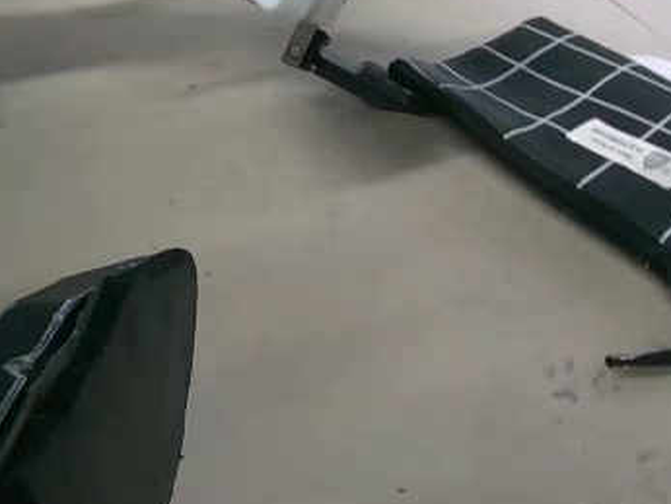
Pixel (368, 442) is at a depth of 9 inches.
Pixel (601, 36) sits 17 inches from the camera.
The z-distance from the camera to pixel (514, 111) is 14 inches.
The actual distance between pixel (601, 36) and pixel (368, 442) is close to 12 inches.
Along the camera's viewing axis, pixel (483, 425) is 10 inches out.
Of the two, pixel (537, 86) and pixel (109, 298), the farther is pixel (537, 86).
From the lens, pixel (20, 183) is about 12 inches away.
